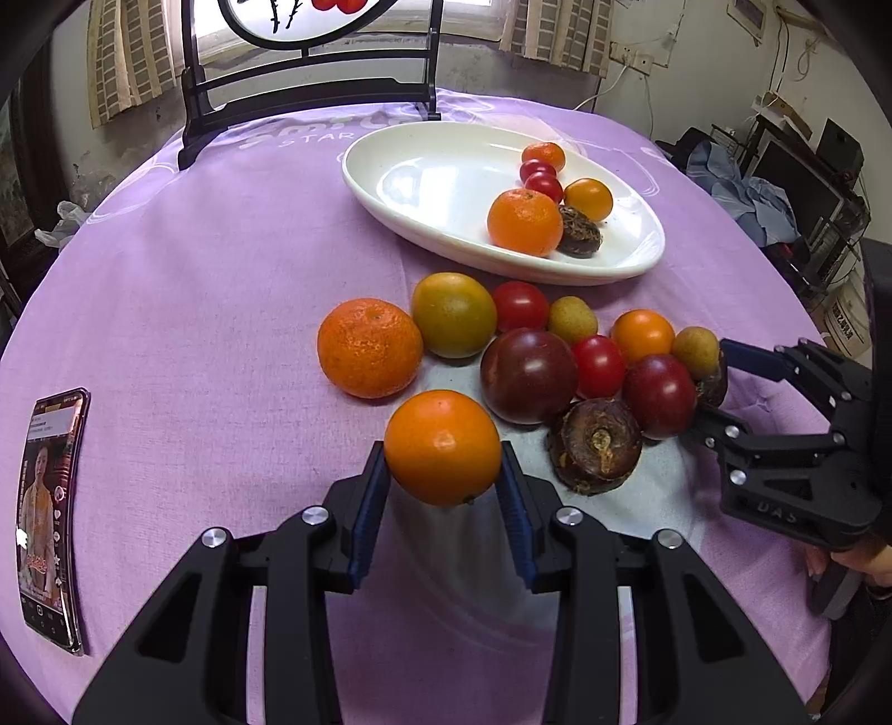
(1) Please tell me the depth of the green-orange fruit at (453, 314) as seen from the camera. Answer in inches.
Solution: 5.6
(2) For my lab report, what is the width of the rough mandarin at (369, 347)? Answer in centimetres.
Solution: 4.3
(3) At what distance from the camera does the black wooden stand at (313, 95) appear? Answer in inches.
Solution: 13.1
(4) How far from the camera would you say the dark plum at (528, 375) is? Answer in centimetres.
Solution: 12.4
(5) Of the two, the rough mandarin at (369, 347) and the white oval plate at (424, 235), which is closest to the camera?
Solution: rough mandarin
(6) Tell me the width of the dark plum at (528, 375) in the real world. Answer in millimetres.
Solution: 39
